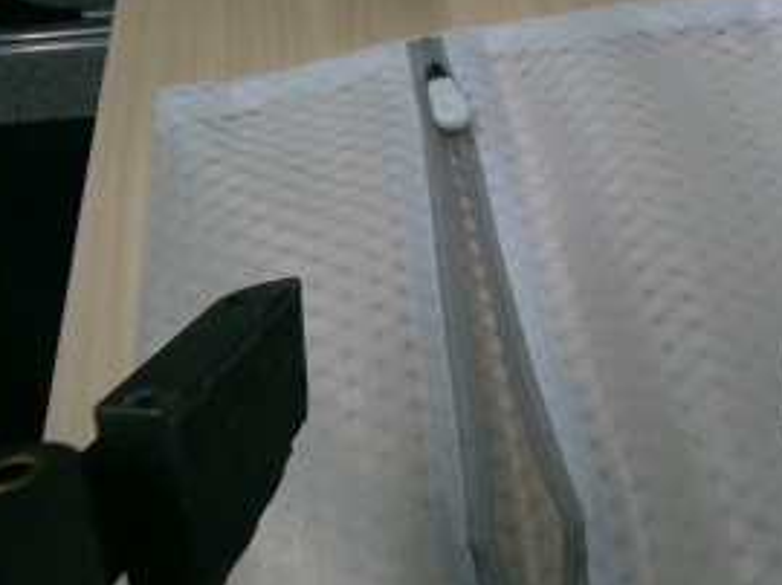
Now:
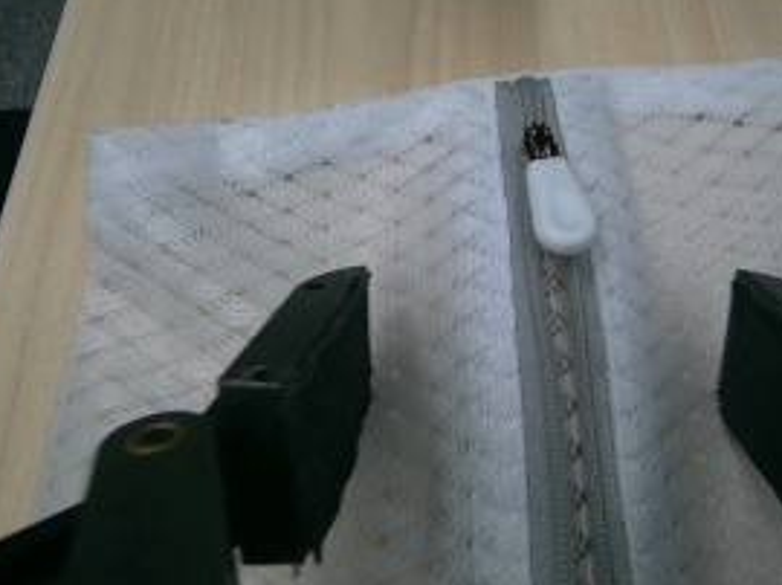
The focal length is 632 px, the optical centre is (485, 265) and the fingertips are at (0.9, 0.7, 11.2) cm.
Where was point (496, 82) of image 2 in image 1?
[407, 41]
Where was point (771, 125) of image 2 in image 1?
[582, 50]
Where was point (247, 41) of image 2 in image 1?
[242, 33]
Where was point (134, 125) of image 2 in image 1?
[174, 88]
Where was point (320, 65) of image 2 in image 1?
[292, 41]
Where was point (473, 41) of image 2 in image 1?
[391, 20]
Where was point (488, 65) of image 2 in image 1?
[402, 33]
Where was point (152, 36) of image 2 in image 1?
[176, 34]
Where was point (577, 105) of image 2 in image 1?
[460, 50]
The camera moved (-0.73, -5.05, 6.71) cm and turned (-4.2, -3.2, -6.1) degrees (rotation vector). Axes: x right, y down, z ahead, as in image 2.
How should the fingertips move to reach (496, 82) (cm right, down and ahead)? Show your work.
Same point in image 1: (407, 41)
Lens distortion: small
Corrected for the turn = (407, 41) rotated by (4.2, 3.2, 6.1) degrees = (468, -17)
Parallax in y = -17 - 82 = -99 px
Pixels from centre = -17 - 265 = -282 px
Depth = (focal length × move down - pixels from centre × move ahead) / parallax = (632 × (-5.05) - (-282) × 6.71) / (-99) = (-3191.6 - (-1892.22)) / (-99) = -1299.38 / (-99) = 13.1 cm
Right of the camera = (x - centre x) × depth / focal length = (496 - 485) × 13.1 / 632 = 0.2 cm
Down from the camera = (y - centre y) × depth / focal length = (82 - 265) × 13.1 / 632 = -3.8 cm
Offset = (right, down, depth) - fingertips = (0.2, -3.8, 13.1) - (0.9, 0.7, 11.2) = (-0.7, -4.5, 1.9) cm
Between the fingers? no
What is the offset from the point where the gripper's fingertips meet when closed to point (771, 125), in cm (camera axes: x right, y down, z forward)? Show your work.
Same point in image 1: (582, 50)
Lens distortion: small
Corrected for the turn = (582, 50) rotated by (4.2, 3.2, 6.1) degrees = (648, 8)
Parallax in x = 648 - 771 = -123 px
Pixels from centre = 648 - 485 = 163 px
Depth = (focal length × move right - pixels from centre × move ahead) / parallax = (632 × (-0.73) - 163 × 6.71) / (-123) = (-461.36 - 1093.73) / (-123) = -1555.09 / (-123) = 12.6 cm
Right of the camera = (x - centre x) × depth / focal length = (771 - 485) × 12.6 / 632 = 5.7 cm
Down from the camera = (y - centre y) × depth / focal length = (125 - 265) × 12.6 / 632 = -2.8 cm
Offset = (right, down, depth) - fingertips = (5.7, -2.8, 12.6) - (0.9, 0.7, 11.2) = (4.8, -3.5, 1.4) cm
Between the fingers? no
